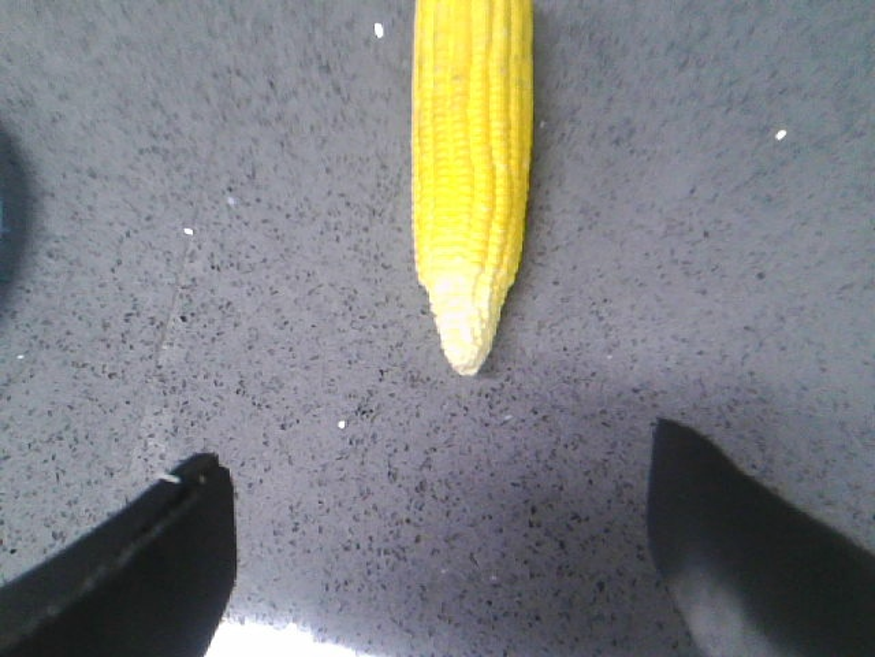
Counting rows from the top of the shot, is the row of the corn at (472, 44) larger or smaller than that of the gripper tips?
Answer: The row number is smaller for the corn at (472, 44).
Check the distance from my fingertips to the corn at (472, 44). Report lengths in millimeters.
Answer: About 200 millimetres from the corn at (472, 44).
